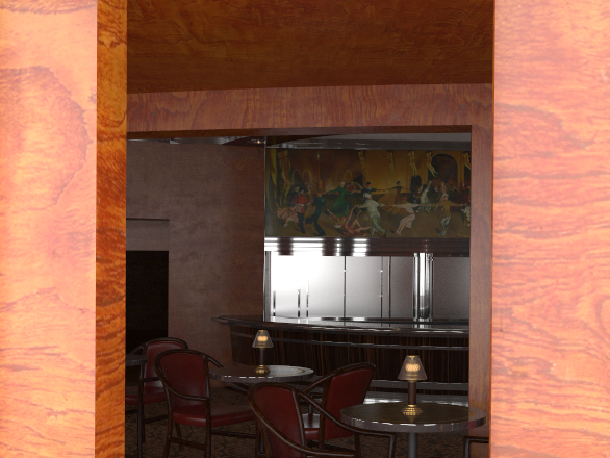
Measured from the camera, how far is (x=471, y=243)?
443 cm

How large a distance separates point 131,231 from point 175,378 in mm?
8341

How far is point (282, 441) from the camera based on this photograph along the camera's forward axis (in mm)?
3941

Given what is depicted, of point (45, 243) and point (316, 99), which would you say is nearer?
point (45, 243)

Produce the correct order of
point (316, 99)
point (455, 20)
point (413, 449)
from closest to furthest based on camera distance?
point (455, 20) < point (413, 449) < point (316, 99)

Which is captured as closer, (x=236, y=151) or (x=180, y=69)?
(x=180, y=69)

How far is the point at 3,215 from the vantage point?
87.9 inches

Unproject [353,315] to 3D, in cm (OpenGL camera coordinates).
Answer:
(74, -133, -1405)

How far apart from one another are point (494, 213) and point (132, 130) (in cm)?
319

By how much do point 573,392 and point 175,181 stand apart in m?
12.0

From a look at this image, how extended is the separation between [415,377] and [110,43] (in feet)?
7.65

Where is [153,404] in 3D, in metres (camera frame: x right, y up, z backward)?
(-1.93, -2.24, -11.78)

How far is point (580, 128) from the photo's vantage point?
1979mm

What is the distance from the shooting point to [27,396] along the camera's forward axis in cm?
220

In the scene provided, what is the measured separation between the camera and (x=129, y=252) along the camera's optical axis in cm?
2633

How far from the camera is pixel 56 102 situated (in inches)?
87.1

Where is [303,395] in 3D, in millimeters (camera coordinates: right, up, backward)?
(-7, -812, -4482)

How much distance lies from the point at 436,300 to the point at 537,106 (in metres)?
12.2

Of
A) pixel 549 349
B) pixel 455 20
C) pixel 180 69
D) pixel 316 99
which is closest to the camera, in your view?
pixel 549 349

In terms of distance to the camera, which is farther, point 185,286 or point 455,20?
point 185,286

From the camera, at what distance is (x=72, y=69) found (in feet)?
7.23

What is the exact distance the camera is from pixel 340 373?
5063 mm

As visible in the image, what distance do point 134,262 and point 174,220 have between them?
1315 centimetres
